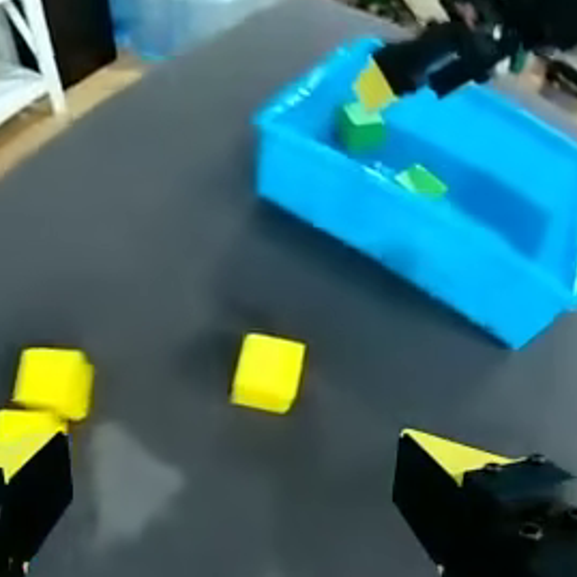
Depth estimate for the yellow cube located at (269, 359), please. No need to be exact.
23 cm.
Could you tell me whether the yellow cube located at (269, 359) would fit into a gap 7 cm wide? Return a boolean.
True
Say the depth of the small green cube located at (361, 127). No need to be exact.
33 cm.
